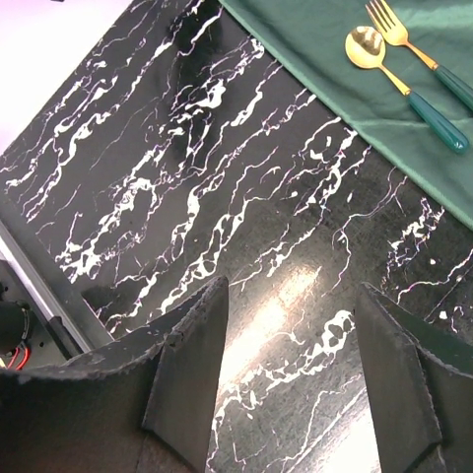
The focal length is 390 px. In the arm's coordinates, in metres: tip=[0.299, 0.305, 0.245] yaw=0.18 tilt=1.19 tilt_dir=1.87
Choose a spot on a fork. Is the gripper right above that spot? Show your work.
Fork: pixel (384, 20)
Spot straight below the gripper: (363, 332)
Error right in the picture: about 0.049 m
Error up in the picture: about 0.335 m
Picture right, in the arm's axes = (cos(yaw), sin(yaw)) = (cos(0.18), sin(0.18)) = (0.984, 0.179)
Picture up, in the arm's axes = (-sin(yaw), cos(yaw)) = (-0.179, 0.984)
Move = error right * picture right + error up * picture up = 0.049 * (0.984, 0.179) + 0.335 * (-0.179, 0.984) = (-0.012, 0.338) m
New position = tip + move = (0.299, 0.305) + (-0.012, 0.338) = (0.287, 0.643) m
Length of the move = sqrt((-0.012)^2 + 0.338^2) = 0.338 m
Lined up (within 0.02 m)? 0.338 >= 0.02, so no
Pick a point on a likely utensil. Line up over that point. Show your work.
Likely utensil: pixel (365, 46)
Spot straight below the gripper: (363, 332)
Error right in the picture: about 0.025 m
Error up in the picture: about 0.300 m
Picture right, in the arm's axes = (cos(yaw), sin(yaw)) = (cos(0.18), sin(0.18)) = (0.984, 0.179)
Picture up, in the arm's axes = (-sin(yaw), cos(yaw)) = (-0.179, 0.984)
Move = error right * picture right + error up * picture up = 0.025 * (0.984, 0.179) + 0.300 * (-0.179, 0.984) = (-0.029, 0.300) m
New position = tip + move = (0.299, 0.305) + (-0.029, 0.300) = (0.270, 0.605) m
Length of the move = sqrt((-0.029)^2 + 0.300^2) = 0.301 m
Lined up before the move (within 0.02 m)? 0.301 >= 0.02, so no
